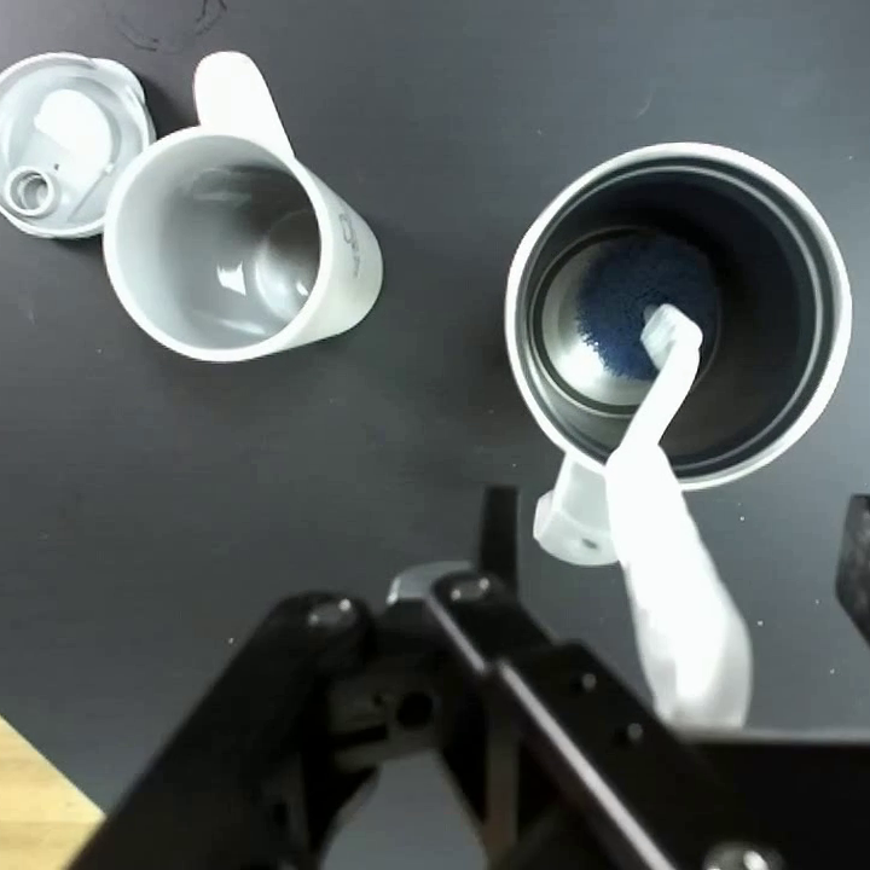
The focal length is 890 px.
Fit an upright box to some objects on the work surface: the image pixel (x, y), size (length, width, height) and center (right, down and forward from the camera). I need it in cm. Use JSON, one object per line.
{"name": "small white cup", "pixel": [221, 245], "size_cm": [11.1, 8.3, 12.5], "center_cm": [-6.4, -9.0, 39.4]}

